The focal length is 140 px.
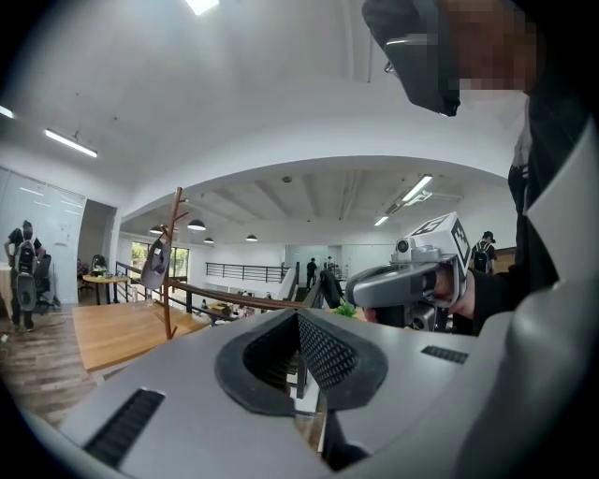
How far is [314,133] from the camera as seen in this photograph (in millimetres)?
1142

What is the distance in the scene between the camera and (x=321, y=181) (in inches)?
155.98

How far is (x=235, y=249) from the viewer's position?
25.752 feet

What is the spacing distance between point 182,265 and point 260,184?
7308mm

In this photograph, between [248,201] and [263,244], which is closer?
[248,201]

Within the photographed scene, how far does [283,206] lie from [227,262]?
4.826 meters

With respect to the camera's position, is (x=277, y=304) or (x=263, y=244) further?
(x=263, y=244)

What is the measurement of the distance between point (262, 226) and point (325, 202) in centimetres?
385.6

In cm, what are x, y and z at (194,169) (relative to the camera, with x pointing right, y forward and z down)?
(-135.3, 147.3, -89.9)

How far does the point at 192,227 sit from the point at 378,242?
25.226ft

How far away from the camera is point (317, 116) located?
1164 millimetres

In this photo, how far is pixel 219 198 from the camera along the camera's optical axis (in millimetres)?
5044

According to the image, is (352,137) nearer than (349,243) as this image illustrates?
Yes

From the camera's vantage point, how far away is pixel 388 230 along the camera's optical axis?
6.496 m

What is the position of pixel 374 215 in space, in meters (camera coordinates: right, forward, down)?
(3.519, 6.084, -1.104)

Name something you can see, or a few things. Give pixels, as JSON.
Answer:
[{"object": "brown wooden coat stand", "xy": [167, 301]}, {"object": "light wooden platform", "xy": [117, 335]}]

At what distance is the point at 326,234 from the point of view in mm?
6986

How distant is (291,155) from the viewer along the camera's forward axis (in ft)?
3.793
